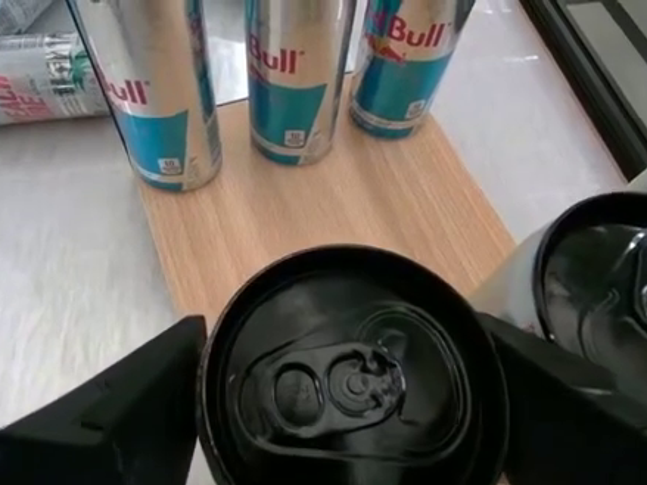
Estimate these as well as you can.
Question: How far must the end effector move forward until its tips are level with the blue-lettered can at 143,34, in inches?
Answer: 4.4

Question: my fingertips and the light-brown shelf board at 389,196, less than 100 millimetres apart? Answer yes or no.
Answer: no

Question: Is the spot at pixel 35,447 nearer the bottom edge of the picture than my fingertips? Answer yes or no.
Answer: yes

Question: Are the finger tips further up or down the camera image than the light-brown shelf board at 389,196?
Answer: down

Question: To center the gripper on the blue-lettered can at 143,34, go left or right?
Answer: left

